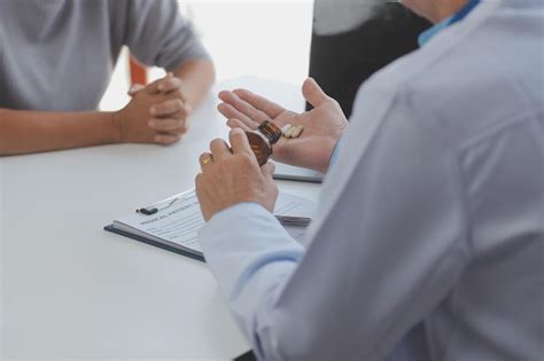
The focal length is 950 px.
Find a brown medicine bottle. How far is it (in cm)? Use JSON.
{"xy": [264, 140], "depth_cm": 131.2}
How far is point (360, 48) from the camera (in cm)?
166.6
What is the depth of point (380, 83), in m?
0.98
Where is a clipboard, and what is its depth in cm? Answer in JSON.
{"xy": [188, 222], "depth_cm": 137.4}
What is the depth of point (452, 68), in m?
0.96
